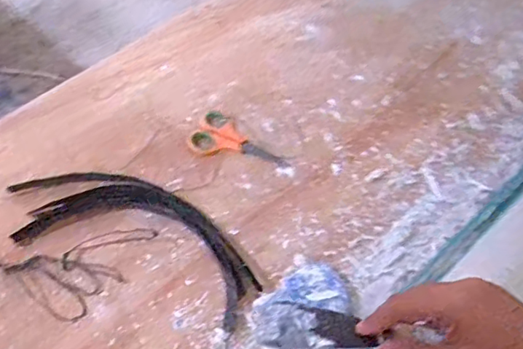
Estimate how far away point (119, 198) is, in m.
0.589
